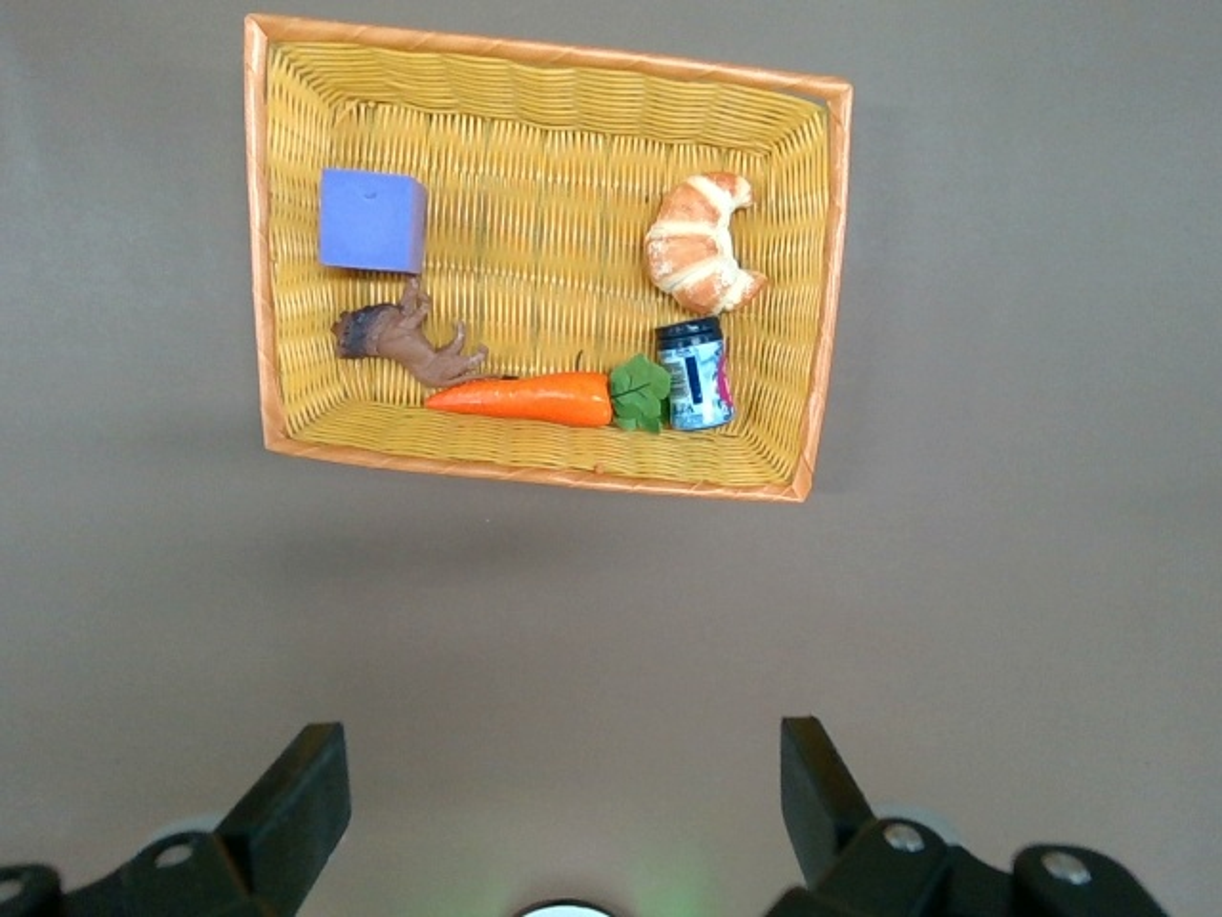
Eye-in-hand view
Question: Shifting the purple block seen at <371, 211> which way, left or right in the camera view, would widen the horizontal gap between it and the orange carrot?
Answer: left

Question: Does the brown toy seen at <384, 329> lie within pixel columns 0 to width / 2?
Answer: yes

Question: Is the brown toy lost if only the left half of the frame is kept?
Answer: no

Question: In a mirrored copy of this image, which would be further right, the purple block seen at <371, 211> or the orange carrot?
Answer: the purple block

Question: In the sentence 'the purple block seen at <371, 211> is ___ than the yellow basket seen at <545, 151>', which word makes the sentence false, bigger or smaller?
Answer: bigger

